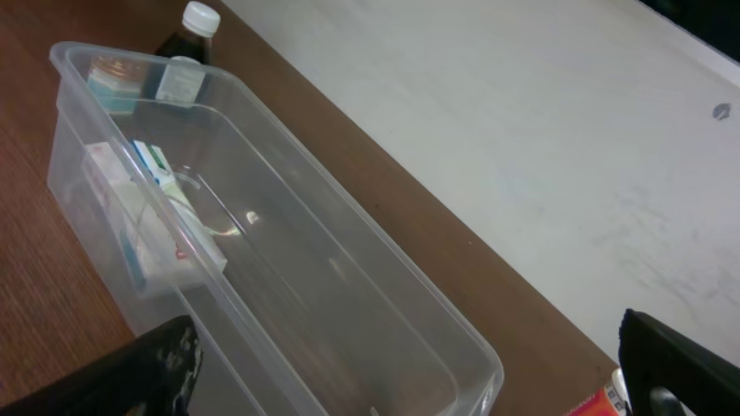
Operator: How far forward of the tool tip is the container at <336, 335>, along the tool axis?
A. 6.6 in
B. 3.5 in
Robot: A.
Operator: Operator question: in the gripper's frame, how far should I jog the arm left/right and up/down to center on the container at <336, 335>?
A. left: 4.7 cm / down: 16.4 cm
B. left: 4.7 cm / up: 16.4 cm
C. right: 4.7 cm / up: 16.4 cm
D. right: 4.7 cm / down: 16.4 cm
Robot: A.
